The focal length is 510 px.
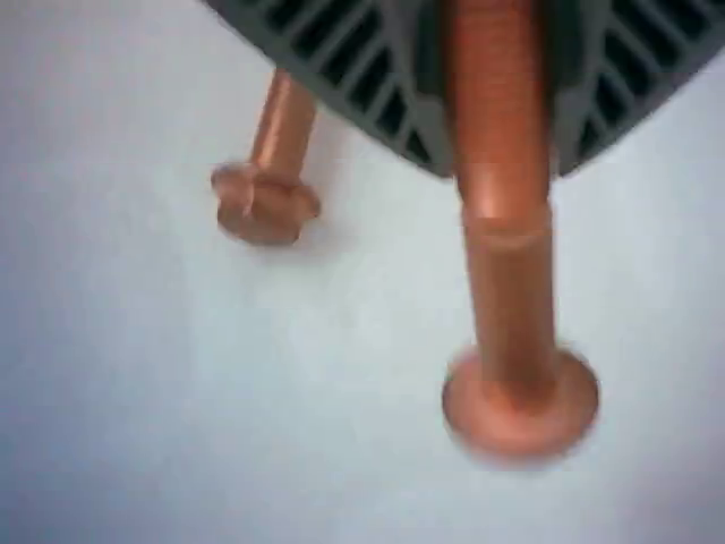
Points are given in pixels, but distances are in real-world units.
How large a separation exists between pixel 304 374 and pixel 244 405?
0.104ft

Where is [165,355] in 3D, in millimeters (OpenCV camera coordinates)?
(-80, 39, 224)

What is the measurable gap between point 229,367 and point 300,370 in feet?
0.102

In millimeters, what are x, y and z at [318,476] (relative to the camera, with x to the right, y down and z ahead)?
(-15, 98, 240)

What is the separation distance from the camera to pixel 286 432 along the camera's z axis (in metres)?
0.233

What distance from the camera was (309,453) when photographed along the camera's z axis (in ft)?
0.775

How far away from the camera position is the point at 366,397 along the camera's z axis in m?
0.226

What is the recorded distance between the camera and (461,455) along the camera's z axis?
0.233 metres

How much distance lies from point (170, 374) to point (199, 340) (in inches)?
0.87

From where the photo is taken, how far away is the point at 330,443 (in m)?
0.234

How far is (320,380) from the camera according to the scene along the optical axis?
0.735 feet

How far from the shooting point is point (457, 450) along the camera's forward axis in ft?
0.762

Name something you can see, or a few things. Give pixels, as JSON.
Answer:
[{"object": "held bolt", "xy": [517, 283]}]

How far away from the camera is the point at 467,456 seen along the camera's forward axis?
9.17 inches

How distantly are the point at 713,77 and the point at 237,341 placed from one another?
0.205m
